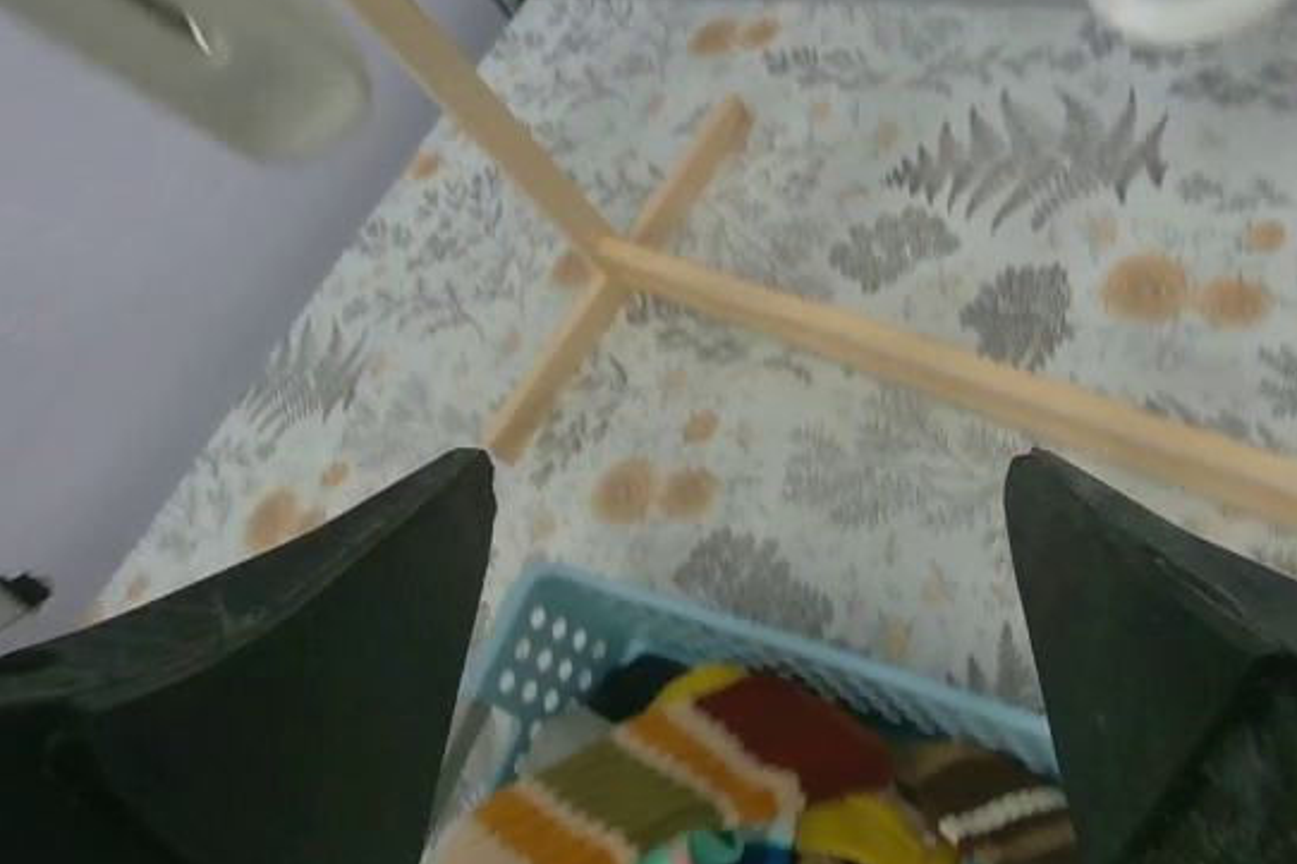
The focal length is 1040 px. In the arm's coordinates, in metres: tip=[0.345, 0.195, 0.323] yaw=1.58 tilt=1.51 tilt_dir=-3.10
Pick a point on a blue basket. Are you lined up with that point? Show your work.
Blue basket: pixel (577, 621)
Going straight down, the gripper lands at: (1123, 847)
Error right in the picture ≈ -0.215 m
Error up in the picture ≈ 0.104 m
Picture right, in the arm's axes = (cos(yaw), sin(yaw)) = (cos(1.58), sin(1.58)) = (-0.009, 1.000)
Picture up, in the arm's axes = (-sin(yaw), cos(yaw)) = (-1.000, -0.009)
Move = error right × picture right + error up × picture up = -0.215 × (-0.009, 1.000) + 0.104 × (-1.000, -0.009) = (-0.102, -0.216) m
Goal = tip + move = (0.345, 0.195) + (-0.102, -0.216) = (0.243, -0.021) m
Length of the move = √((-0.102)² + (-0.216)²) = 0.239 m
Lined up (within 0.02 m)? 0.239 ≥ 0.02, so no
